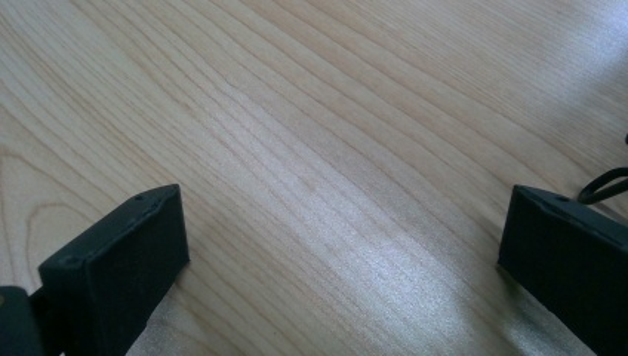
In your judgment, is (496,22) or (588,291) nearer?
(588,291)

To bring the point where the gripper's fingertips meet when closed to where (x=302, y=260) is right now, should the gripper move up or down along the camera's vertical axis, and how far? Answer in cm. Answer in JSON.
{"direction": "down", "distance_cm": 1.8}

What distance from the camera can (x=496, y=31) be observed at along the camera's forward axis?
139 mm

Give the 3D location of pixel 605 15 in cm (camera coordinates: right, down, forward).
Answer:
(13.0, -7.2, 14.3)

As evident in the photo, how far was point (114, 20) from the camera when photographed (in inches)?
5.61

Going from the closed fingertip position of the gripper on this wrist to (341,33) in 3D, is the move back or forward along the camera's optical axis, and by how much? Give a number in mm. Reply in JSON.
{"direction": "forward", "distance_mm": 26}

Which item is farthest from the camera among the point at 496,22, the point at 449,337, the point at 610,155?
the point at 496,22

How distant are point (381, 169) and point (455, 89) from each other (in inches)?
1.87

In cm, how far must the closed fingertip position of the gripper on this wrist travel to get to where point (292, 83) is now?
4.8

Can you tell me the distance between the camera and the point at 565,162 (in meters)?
0.110

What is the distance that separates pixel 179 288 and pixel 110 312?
0.035 meters

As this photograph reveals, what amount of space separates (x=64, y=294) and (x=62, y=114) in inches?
3.72

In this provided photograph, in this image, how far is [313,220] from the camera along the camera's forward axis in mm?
101

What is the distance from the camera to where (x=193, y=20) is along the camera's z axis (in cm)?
14.2

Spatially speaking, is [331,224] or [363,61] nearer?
[331,224]

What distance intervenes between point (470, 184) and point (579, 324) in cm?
4.9

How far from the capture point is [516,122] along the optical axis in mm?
117

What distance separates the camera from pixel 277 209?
0.103m

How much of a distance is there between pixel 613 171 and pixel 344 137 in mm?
82

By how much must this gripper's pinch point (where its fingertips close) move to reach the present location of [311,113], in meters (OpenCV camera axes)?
(-0.009, -0.030, 0.007)

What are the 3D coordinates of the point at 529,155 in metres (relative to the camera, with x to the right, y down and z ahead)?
(0.075, -0.008, 0.111)

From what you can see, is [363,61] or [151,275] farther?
[363,61]

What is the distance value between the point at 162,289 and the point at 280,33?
0.111 metres

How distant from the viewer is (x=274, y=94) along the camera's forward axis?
12.3 centimetres

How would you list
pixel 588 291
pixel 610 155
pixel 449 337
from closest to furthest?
pixel 588 291 → pixel 449 337 → pixel 610 155

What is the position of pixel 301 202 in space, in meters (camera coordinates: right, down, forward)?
(-0.004, 0.008, 0.104)

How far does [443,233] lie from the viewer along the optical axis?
0.099 meters
